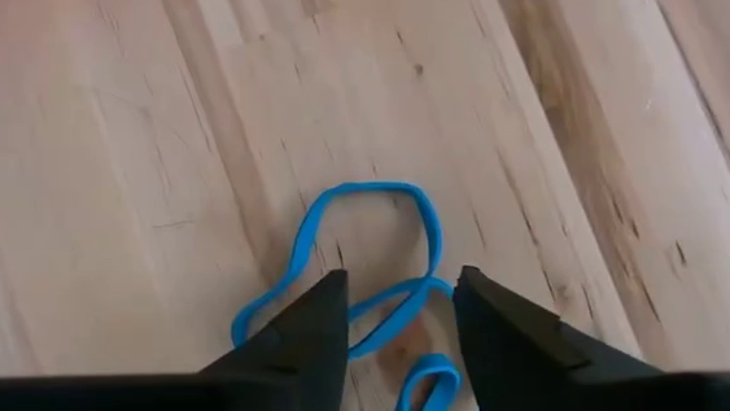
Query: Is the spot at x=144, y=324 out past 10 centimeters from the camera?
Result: Yes
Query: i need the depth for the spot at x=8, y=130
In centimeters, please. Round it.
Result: 14
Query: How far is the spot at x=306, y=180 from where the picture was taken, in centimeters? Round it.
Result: 13
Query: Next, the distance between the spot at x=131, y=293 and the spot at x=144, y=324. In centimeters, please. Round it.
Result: 1
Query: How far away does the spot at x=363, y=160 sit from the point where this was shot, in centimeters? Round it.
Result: 13
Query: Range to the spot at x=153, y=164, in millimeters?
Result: 134
